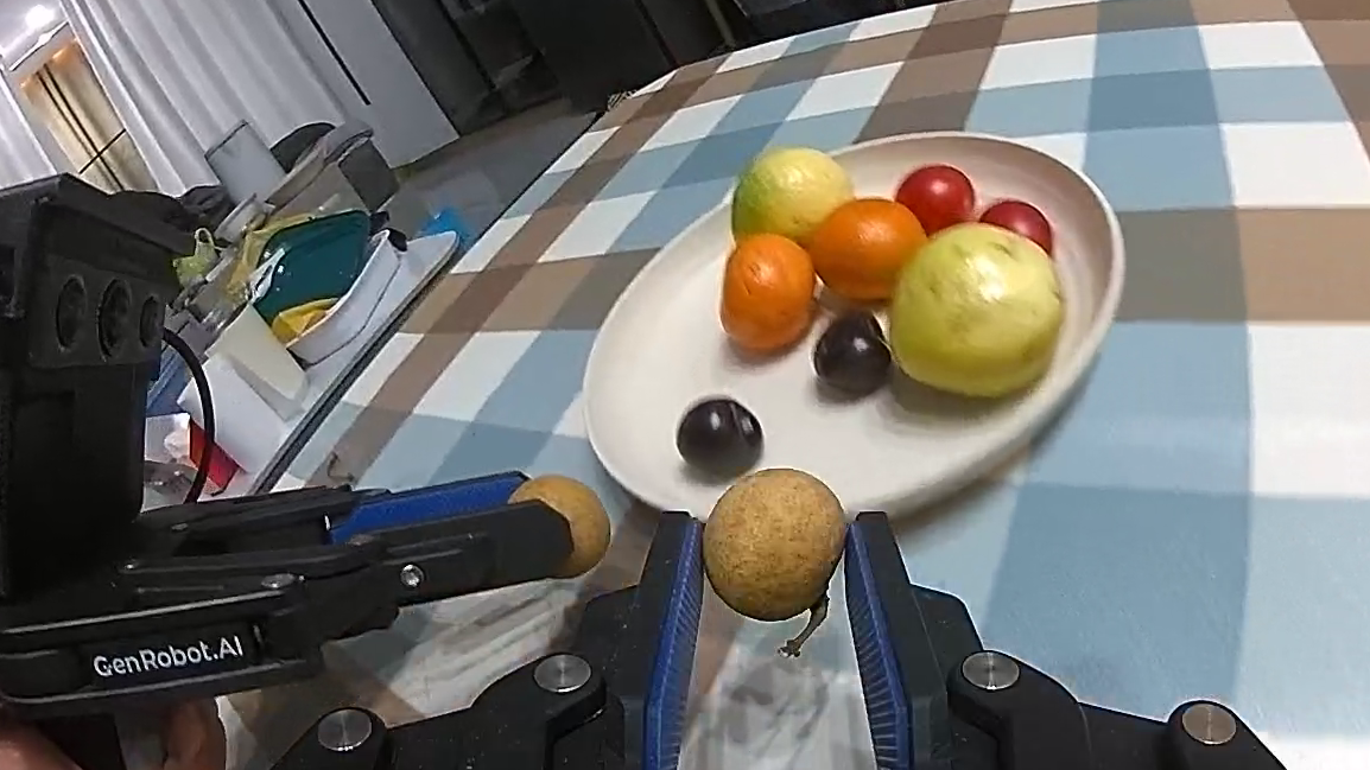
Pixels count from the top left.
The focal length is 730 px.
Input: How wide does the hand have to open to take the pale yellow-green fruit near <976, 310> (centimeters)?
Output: 4.6
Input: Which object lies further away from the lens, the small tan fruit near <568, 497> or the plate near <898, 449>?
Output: plate
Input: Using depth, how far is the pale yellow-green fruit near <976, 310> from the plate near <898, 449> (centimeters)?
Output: 5.1
